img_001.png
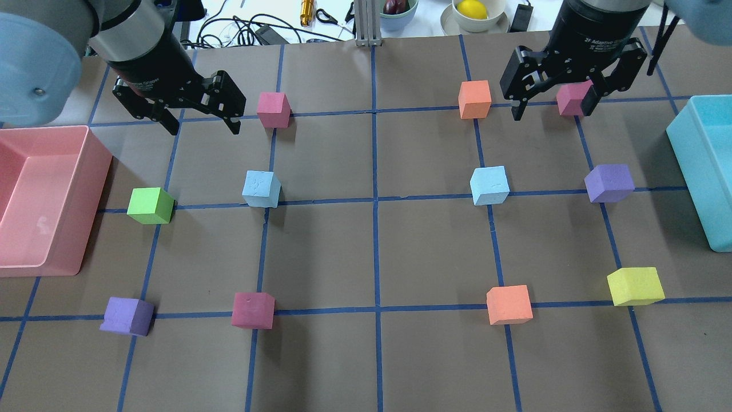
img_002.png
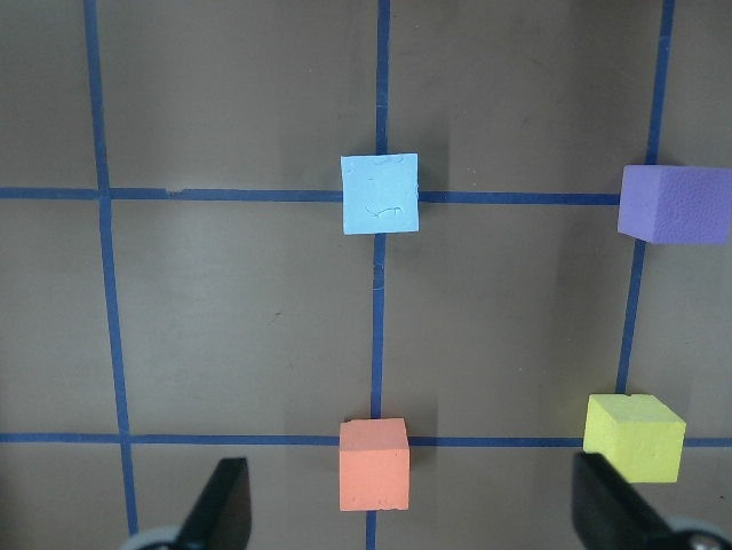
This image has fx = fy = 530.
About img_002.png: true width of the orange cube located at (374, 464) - 6.2 cm
